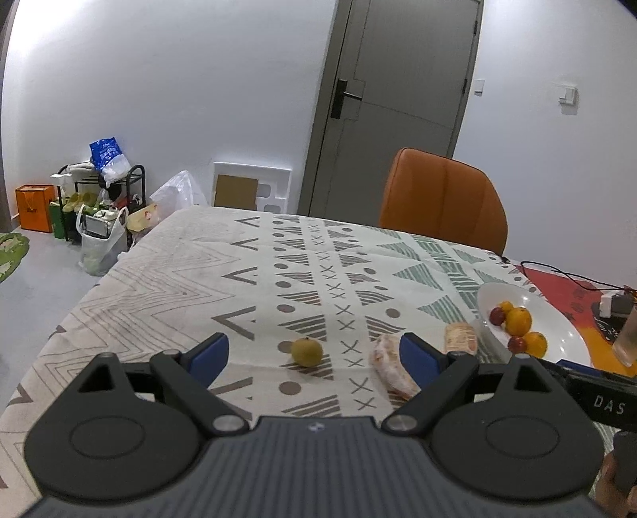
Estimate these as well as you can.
**Question:** I need the width of the yellow-green round fruit located at (306, 349). Use mm. Roughly is fine. Digits only.
**Answer:** 27

**Question:** Between the small orange located at (518, 320) and the yellow-green round fruit located at (306, 349), which is nearer the lens?
**Answer:** yellow-green round fruit

